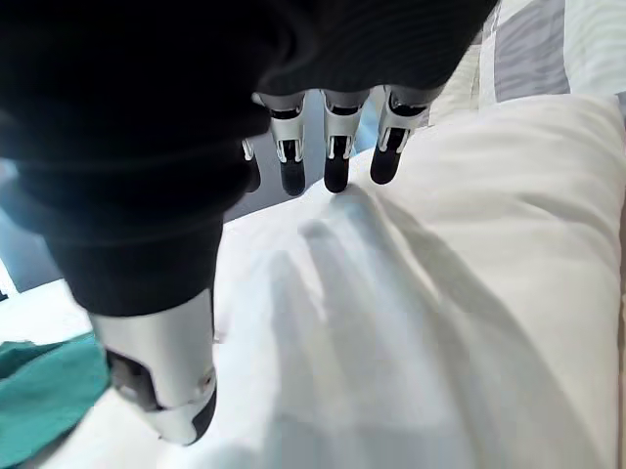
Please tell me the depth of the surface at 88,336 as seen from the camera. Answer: 231 millimeters.
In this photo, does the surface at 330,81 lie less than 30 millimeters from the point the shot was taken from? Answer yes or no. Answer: No.
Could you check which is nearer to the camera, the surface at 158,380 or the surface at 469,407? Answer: The surface at 158,380.
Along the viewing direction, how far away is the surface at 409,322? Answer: 130 millimeters.
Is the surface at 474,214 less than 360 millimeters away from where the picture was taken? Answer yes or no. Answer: Yes.
